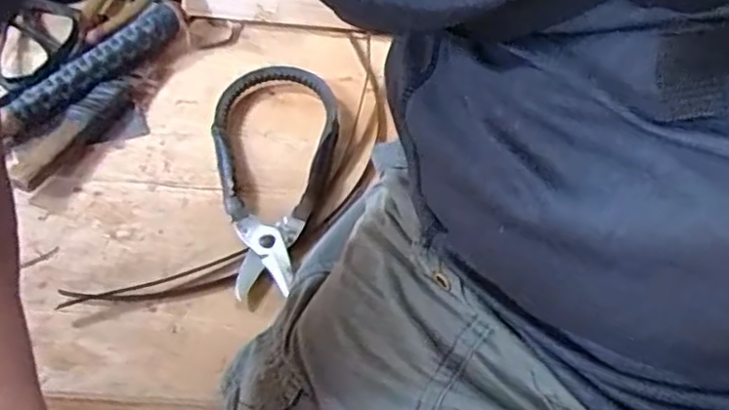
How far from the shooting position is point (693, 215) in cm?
19.7

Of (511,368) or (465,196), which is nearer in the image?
(465,196)

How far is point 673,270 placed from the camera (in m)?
0.202

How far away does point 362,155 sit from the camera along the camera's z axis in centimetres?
54.1

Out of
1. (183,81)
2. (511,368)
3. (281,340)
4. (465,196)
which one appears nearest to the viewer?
(465,196)

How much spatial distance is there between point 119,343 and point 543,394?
10.53 inches

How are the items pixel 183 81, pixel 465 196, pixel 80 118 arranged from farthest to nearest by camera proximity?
pixel 183 81 > pixel 80 118 > pixel 465 196

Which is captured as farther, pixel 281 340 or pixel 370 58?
pixel 370 58

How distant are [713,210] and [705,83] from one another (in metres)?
0.036

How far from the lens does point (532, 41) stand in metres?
0.216

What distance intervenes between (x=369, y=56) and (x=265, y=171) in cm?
14.7

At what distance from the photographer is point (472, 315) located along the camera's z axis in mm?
313

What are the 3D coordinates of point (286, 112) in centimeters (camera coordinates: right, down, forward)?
(-6.6, -7.8, 57.0)

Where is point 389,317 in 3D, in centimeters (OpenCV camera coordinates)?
(1.2, 5.4, 32.4)

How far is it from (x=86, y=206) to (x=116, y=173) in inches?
1.38

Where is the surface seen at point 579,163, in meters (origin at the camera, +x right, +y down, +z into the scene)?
(0.068, -0.013, 0.212)

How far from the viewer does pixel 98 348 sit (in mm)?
427

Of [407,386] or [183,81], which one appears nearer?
[407,386]

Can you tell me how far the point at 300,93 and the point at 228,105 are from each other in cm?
6.8

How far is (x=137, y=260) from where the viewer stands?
18.42 inches

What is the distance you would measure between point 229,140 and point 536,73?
13.92 inches

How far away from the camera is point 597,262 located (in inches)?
8.53

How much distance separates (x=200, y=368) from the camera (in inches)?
16.76
